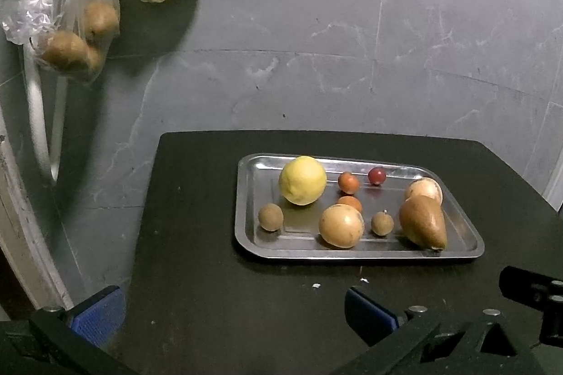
Question: Looking from the camera, on which side of the brown pear would you find the yellow lemon, left or right?
(a) right
(b) left
Answer: b

Question: Which way should I slide the picture under the crop box to centre the brown pear, right or left?
(a) left
(b) right
Answer: a

